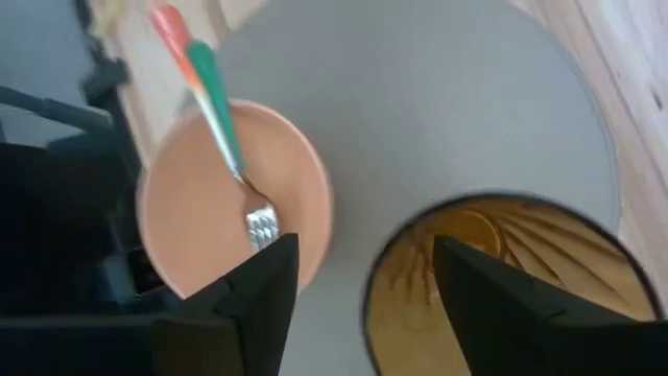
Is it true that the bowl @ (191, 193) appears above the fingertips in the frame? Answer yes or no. Yes.
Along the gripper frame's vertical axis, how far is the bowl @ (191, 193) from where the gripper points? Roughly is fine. You'd move 4 cm down.
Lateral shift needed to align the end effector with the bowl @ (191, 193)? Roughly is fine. 12 cm to the left, roughly.
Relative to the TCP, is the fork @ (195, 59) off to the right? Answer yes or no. no
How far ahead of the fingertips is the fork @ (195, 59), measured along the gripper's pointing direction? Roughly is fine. Approximately 13 cm.
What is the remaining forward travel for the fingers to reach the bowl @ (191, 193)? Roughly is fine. Approximately 15 cm.
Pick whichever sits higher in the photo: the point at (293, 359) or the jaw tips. In the photo, the jaw tips appear higher than the point at (293, 359).
